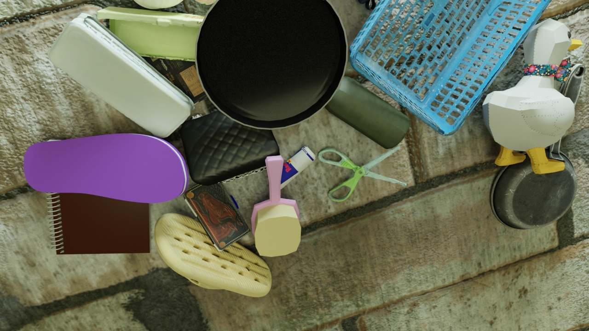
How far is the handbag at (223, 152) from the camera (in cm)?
74.0
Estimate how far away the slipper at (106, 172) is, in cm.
69.9
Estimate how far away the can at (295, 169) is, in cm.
78.4
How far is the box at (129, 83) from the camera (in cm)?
63.3
